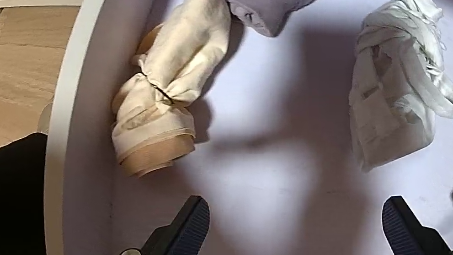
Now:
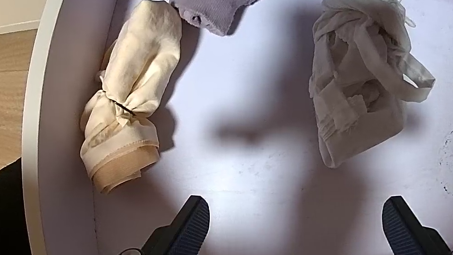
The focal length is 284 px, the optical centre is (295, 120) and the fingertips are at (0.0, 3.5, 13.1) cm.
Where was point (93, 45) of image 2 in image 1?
[133, 27]
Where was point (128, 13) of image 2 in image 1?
[174, 1]
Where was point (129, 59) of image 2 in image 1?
[180, 45]
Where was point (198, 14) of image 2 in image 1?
[251, 12]
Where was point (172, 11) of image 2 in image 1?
[225, 4]
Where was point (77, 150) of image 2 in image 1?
[107, 132]
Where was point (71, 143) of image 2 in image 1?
[101, 123]
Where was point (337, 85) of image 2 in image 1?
[382, 95]
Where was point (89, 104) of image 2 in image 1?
[126, 86]
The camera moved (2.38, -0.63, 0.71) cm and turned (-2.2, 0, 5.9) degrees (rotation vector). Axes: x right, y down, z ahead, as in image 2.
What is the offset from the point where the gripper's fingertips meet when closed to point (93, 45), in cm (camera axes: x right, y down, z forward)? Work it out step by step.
Same point in image 1: (133, 27)
Lens distortion: too large to triangulate
Depth by eye ~ 15.9 cm
Right of the camera ~ -14.4 cm
Down from the camera ~ -5.4 cm
From the fingertips = (right, down, depth) - fingertips = (-14.4, -5.4, 15.9) - (0.0, 3.5, 13.1) = (-14.4, -8.9, 2.8) cm
Between the fingers? no
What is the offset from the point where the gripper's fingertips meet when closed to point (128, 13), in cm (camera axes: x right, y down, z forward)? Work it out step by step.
Same point in image 1: (174, 1)
Lens distortion: too large to triangulate
Depth by eye ~ 17.7 cm
Right of the camera ~ -12.7 cm
Down from the camera ~ -8.1 cm
From the fingertips = (right, down, depth) - fingertips = (-12.7, -8.1, 17.7) - (0.0, 3.5, 13.1) = (-12.7, -11.6, 4.6) cm
Between the fingers? no
